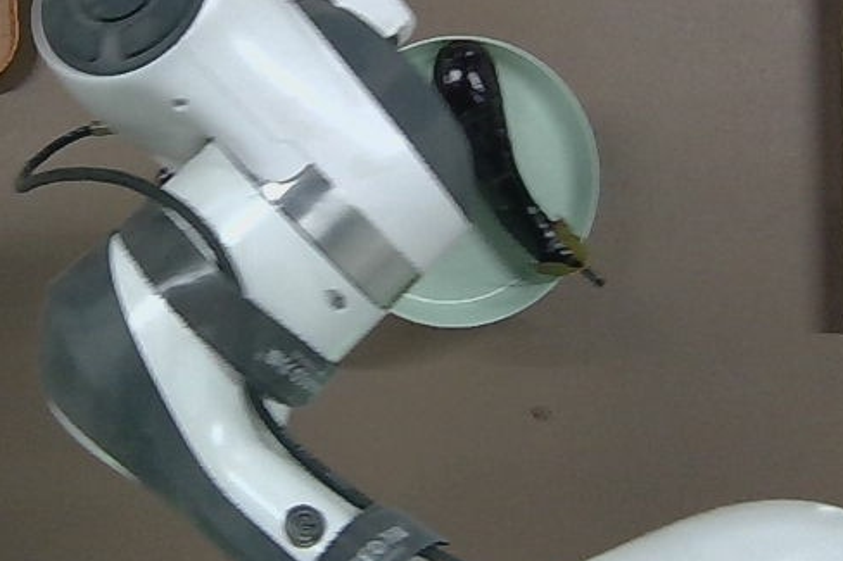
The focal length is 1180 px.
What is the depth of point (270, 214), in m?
0.41
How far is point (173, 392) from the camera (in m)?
0.40
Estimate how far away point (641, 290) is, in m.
0.84
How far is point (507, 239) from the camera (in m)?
0.77
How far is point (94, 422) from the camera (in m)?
0.41
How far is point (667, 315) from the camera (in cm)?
84.5
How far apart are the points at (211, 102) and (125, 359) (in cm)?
9.3
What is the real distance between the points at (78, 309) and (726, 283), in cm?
57.0
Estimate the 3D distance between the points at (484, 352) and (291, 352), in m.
0.45
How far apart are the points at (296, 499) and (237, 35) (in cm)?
15.6
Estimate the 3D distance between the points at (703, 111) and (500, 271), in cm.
21.0
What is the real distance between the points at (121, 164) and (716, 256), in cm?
43.1
